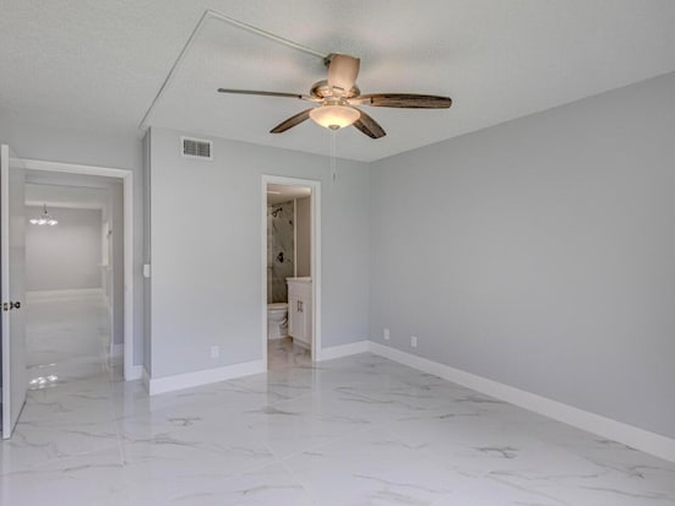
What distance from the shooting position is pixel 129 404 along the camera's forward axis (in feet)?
11.3

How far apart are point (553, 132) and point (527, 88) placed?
573 millimetres

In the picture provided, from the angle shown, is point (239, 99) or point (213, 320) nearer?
point (239, 99)

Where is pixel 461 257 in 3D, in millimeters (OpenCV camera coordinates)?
(1241, 50, 3968)

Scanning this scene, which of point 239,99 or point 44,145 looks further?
point 44,145

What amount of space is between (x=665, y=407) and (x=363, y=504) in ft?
6.87

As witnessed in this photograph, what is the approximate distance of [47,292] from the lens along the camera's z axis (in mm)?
10821

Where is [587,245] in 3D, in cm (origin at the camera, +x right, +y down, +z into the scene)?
(188, -5, 299)

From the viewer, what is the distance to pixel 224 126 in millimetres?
3638

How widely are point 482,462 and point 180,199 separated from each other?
333 cm

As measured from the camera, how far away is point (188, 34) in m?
2.08

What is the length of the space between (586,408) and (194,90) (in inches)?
147

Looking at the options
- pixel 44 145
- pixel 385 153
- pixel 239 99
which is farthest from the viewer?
pixel 385 153

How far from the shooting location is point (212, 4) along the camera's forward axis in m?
1.81

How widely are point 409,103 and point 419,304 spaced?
8.62 ft

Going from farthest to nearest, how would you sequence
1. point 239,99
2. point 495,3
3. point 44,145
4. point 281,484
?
point 44,145
point 239,99
point 281,484
point 495,3

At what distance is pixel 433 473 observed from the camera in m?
2.40

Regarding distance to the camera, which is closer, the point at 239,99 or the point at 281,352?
the point at 239,99

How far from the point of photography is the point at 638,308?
2.73 meters

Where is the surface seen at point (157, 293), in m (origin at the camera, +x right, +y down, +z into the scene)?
(-1.70, 0.38, 3.69)

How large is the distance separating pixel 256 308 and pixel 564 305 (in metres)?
2.93

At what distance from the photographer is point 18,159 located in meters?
3.16

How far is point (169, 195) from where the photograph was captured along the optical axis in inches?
147
